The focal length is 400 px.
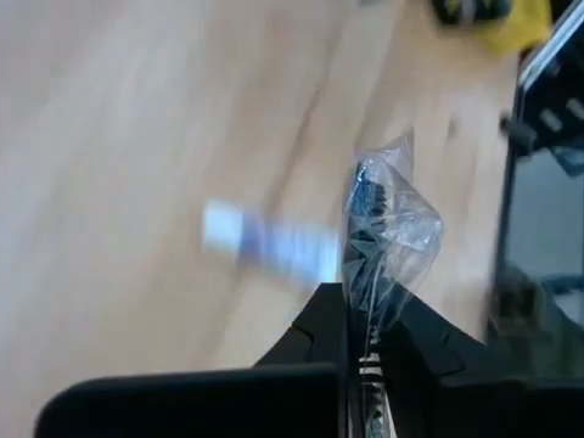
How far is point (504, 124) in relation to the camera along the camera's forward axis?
42.8 cm

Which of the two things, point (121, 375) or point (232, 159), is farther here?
point (232, 159)

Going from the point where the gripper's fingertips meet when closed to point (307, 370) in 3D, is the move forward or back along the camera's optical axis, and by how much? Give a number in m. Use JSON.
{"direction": "back", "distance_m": 0.072}

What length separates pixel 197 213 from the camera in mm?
251

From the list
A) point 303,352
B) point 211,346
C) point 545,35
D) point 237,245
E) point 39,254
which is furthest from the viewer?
point 545,35

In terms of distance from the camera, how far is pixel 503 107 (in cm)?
43.8

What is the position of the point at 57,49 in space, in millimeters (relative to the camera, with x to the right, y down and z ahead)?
(-135, -98, 239)

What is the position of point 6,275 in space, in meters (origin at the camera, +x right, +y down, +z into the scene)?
(-0.138, 0.028, 0.202)

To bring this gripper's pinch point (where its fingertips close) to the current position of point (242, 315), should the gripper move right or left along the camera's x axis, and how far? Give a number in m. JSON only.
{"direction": "left", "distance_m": 0.050}

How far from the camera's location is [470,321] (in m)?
0.330

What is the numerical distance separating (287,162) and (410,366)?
23.3 cm

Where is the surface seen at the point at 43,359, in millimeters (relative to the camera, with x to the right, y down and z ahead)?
(-120, 68, 199)

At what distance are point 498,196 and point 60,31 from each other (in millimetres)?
390

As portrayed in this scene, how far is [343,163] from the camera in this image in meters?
0.312

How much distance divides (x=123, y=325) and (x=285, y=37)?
0.242 m

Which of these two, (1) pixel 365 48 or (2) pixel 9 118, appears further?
(1) pixel 365 48

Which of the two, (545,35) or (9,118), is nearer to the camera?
(9,118)

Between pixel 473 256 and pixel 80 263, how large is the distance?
0.311 metres

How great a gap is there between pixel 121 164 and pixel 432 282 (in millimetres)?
248

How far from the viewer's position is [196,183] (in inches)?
10.06

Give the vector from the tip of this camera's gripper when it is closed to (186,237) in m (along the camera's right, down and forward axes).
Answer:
(-0.083, -0.009, 0.136)

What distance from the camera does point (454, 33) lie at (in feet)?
1.407

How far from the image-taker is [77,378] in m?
0.203

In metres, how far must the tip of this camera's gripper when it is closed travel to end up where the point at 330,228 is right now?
0.184

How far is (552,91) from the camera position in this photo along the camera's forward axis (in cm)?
57.2

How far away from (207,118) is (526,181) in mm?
356

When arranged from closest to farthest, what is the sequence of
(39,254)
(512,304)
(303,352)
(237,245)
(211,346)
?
(303,352) → (39,254) → (211,346) → (237,245) → (512,304)
